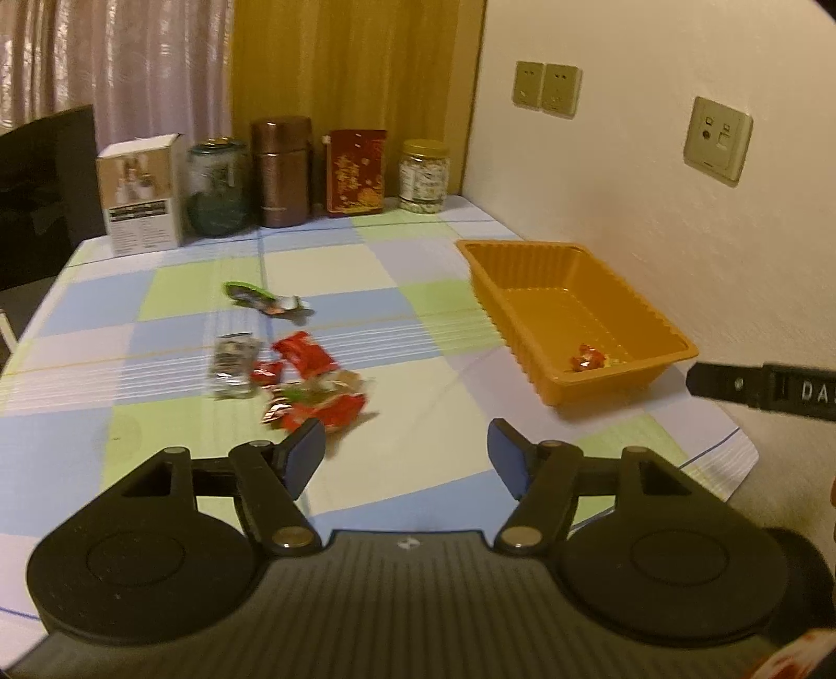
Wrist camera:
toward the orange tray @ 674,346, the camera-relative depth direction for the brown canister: closer
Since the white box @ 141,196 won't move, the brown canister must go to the left in the image to meet it.
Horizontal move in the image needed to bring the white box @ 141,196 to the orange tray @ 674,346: right.
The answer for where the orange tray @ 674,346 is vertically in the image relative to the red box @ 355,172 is down.
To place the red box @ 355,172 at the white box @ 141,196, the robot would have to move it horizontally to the left in the image.
